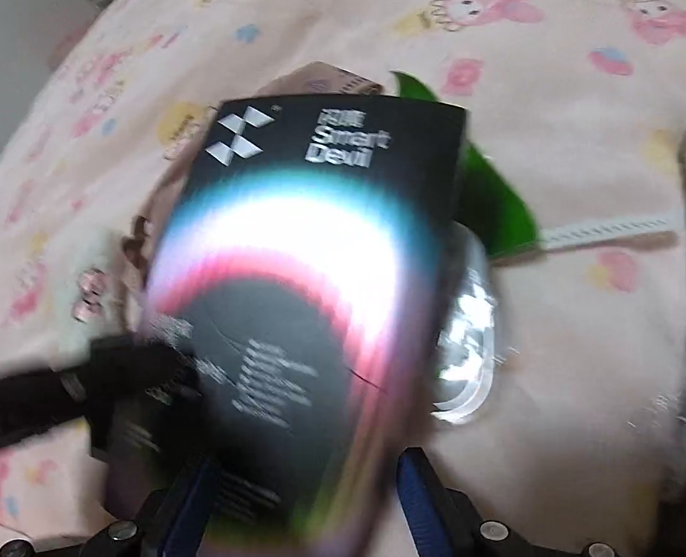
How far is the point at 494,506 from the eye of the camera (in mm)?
99

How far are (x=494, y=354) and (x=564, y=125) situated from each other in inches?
4.84

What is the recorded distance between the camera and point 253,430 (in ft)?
0.36

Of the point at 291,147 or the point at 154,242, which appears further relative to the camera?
the point at 154,242

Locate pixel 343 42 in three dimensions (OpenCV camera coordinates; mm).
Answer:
(5, -172, 245)

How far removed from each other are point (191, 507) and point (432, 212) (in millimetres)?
105

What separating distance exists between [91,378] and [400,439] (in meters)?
0.09

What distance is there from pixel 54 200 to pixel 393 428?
0.38 meters

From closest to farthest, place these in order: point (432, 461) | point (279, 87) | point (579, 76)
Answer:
1. point (432, 461)
2. point (579, 76)
3. point (279, 87)

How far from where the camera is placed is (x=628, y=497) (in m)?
0.09

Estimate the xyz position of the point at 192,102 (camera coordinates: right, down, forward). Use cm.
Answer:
(-11.0, -14.1, 26.5)

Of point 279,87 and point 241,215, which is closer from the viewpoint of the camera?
point 241,215

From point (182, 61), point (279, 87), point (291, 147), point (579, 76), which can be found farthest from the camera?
point (182, 61)

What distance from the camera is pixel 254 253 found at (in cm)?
12.5

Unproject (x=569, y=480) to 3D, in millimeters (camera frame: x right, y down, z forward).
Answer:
(74, 59, 97)

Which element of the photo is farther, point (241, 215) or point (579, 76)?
point (579, 76)

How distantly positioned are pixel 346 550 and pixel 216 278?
0.10m

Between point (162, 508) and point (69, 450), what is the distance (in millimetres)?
167

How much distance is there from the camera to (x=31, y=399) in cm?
7.0

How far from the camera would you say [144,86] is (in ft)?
0.95

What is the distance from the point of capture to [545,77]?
171 mm

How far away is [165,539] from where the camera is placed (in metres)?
0.06

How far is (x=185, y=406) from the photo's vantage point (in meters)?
0.12
